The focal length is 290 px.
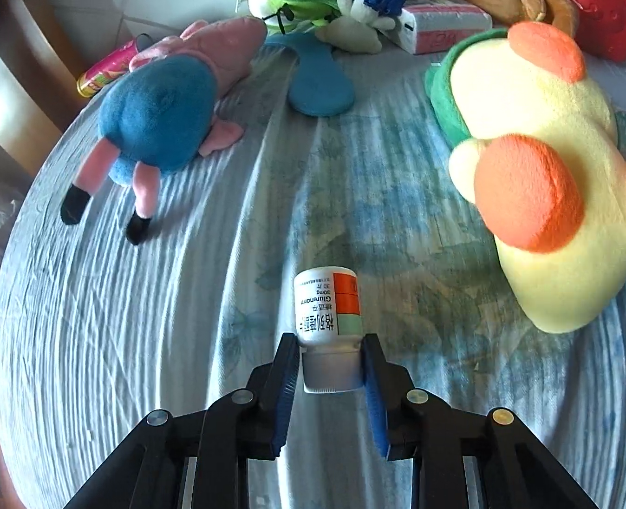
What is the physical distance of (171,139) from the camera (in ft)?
0.546

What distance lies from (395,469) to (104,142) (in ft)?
0.845

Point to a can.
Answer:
(104, 71)

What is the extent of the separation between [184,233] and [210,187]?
0.120ft

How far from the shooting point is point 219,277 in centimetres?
15.8

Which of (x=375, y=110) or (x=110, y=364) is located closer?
(x=110, y=364)

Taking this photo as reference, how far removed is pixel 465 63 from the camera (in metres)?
0.107

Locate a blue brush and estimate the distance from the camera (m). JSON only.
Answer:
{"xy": [317, 80], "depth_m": 0.211}

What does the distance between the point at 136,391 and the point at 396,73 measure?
0.321 m

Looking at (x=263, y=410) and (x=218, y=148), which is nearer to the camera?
(x=263, y=410)

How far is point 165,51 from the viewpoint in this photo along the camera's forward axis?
168 millimetres

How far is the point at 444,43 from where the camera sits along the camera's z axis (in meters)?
0.216

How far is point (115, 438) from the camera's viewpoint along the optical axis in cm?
13.0

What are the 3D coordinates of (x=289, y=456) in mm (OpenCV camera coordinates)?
(-13, 96, 112)

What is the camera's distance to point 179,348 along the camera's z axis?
145 millimetres

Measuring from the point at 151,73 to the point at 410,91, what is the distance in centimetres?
20.2

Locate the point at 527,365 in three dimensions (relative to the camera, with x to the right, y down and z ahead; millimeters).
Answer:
(107, 55, 106)

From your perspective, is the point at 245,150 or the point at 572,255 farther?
the point at 245,150

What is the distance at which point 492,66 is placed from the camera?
94 mm

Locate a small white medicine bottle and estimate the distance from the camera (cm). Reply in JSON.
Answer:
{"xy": [328, 317], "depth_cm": 10.5}
